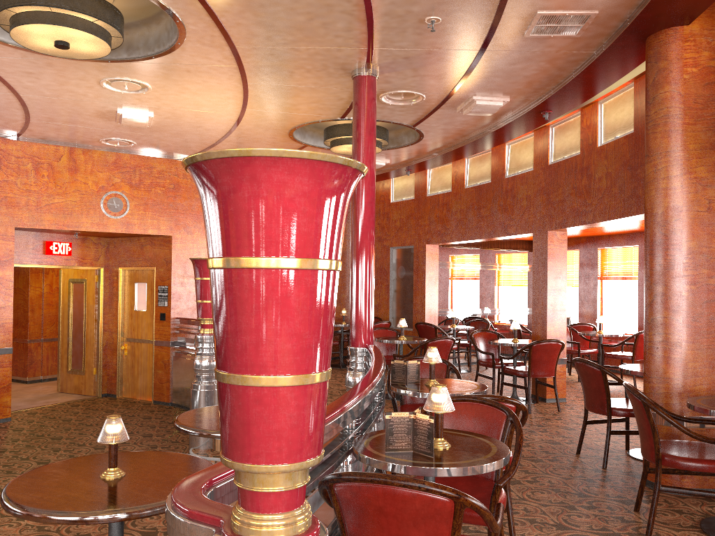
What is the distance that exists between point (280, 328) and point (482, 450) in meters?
1.56

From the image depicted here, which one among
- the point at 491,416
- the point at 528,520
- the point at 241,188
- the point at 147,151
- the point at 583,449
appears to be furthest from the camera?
the point at 147,151

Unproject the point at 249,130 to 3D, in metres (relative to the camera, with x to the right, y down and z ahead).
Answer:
(-1.29, -1.75, 7.42)

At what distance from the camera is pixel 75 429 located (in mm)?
7417

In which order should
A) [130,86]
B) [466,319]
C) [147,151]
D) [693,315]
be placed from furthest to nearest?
[466,319] > [147,151] > [130,86] > [693,315]

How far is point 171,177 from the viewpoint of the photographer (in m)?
8.93

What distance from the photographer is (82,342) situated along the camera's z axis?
9681 mm

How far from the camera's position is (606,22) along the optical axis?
14.0ft

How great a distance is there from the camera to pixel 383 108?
6407 mm

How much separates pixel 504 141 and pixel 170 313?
5182mm

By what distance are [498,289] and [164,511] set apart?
9.51m

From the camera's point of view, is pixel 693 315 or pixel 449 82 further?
pixel 449 82

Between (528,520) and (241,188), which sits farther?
(528,520)

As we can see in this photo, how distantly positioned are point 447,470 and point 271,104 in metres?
4.90

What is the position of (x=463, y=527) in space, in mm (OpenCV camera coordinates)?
(602, 1432, 3525)

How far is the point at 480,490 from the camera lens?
9.25 feet

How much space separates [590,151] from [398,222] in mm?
4586

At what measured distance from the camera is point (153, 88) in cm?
586

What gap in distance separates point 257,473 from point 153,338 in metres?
8.36

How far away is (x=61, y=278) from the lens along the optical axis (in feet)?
32.4

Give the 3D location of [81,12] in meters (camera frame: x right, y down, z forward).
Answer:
(-1.79, -1.71, 4.02)

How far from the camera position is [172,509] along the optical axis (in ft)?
4.69

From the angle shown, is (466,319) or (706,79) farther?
(466,319)
